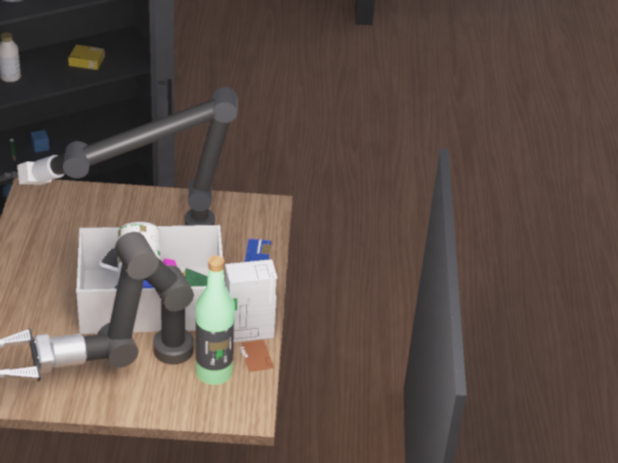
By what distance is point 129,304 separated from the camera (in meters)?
2.53

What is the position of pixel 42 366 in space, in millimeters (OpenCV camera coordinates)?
(-510, 258, 2521)

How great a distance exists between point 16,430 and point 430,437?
45.27 inches

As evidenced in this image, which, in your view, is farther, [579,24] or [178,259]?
[579,24]

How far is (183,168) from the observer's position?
4265 mm

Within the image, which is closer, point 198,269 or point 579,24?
point 198,269

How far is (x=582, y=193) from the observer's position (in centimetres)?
428.6

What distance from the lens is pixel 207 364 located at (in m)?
2.62

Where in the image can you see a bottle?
[214,327]

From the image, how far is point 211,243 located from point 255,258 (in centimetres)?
12.6

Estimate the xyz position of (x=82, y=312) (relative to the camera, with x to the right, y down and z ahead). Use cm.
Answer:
(-46.6, 16.6, 270.8)

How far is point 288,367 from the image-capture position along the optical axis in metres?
3.61

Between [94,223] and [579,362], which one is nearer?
[94,223]

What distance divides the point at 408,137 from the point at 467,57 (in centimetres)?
58.2

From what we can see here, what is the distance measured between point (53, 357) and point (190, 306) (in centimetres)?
33.1

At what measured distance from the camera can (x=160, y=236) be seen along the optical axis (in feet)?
9.36

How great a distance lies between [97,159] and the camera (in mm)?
2749

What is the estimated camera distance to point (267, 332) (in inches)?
108.50
